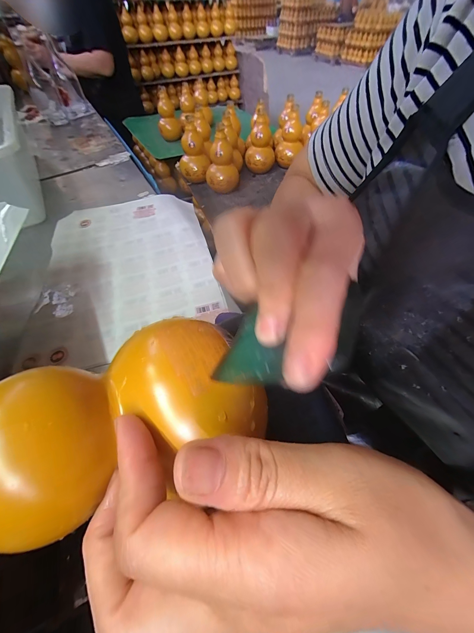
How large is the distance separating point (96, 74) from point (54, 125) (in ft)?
2.305

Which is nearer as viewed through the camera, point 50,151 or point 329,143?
point 329,143

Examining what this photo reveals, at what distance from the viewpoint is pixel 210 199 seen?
784mm

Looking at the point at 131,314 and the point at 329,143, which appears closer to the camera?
the point at 329,143

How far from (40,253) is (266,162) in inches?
28.51

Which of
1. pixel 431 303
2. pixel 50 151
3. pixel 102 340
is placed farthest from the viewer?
pixel 50 151

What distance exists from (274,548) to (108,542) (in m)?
0.060

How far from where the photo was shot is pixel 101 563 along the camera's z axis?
0.085m

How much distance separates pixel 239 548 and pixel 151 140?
1.359 m

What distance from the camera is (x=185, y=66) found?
6.149ft

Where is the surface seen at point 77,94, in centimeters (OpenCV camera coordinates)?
(-59.2, -82.3, 94.3)

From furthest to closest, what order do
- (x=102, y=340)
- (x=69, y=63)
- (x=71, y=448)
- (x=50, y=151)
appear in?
(x=69, y=63)
(x=50, y=151)
(x=102, y=340)
(x=71, y=448)

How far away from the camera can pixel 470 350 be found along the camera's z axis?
0.518ft

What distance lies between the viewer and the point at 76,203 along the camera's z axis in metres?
0.571

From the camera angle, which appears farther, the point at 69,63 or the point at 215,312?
the point at 69,63

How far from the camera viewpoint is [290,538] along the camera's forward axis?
0.234 feet

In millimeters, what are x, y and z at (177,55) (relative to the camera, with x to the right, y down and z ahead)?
(-426, -1878, 1830)

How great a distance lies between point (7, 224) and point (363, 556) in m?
0.425

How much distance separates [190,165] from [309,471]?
36.62 inches

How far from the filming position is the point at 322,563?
0.068m

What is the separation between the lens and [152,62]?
1.809 meters

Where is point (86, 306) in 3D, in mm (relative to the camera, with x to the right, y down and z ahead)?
(-228, -14, 385)

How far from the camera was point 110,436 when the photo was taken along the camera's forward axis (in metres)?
0.108
